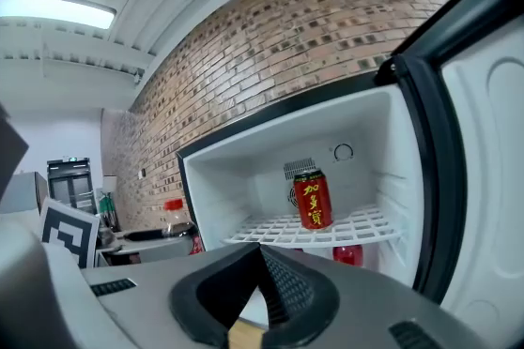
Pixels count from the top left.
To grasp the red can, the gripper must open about 0.06 metres.
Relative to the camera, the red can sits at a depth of 0.25 metres.
